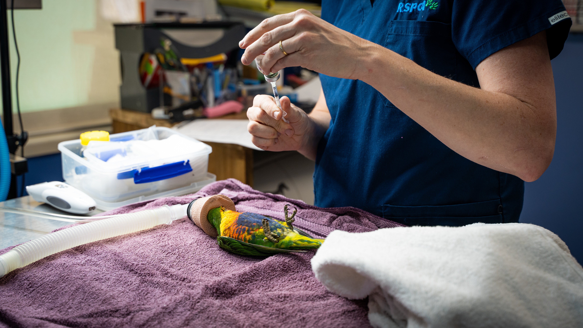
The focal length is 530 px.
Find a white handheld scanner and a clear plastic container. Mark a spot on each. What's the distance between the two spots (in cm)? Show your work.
White handheld scanner: at (62, 197), depth ≈ 79.9 cm
Clear plastic container: at (134, 169), depth ≈ 81.4 cm
Offset across the image ≈ 11.1 cm
Depth offset = 81.4 - 79.9 = 1.5 cm
Straight-line distance = √(offset across the image² + depth offset²) = √(11.1² + 1.5²) = 11.2 cm
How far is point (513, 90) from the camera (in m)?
0.644
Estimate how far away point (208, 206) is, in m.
0.710
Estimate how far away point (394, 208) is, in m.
0.785
